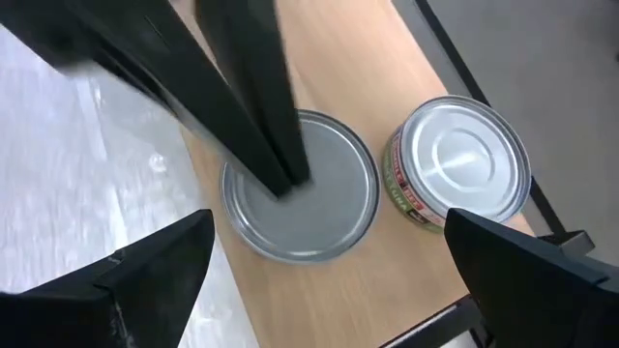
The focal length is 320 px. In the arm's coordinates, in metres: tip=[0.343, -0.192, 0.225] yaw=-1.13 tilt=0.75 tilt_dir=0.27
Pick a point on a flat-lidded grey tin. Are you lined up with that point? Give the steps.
Flat-lidded grey tin: pixel (300, 228)
Where the gripper would land if it went straight down: (306, 258)
Offset right in the picture ≈ -0.008 m
Offset up in the picture ≈ 0.011 m
Picture right, in the arm's axes = (cos(yaw), sin(yaw)) = (cos(-1.13), sin(-1.13)) = (0.427, -0.904)
Picture up, in the arm's axes = (-sin(yaw), cos(yaw)) = (0.904, 0.427)
Move = offset right · picture right + offset up · picture up = -0.008 · (0.427, -0.904) + 0.011 · (0.904, 0.427) = (0.007, 0.012) m
Goal = tip + move = (0.343, -0.192) + (0.007, 0.012) = (0.350, -0.180) m
Length of the move = √(0.007² + 0.012²) = 0.014 m
Lined up (within 0.02 m)? 0.014 < 0.02, so yes
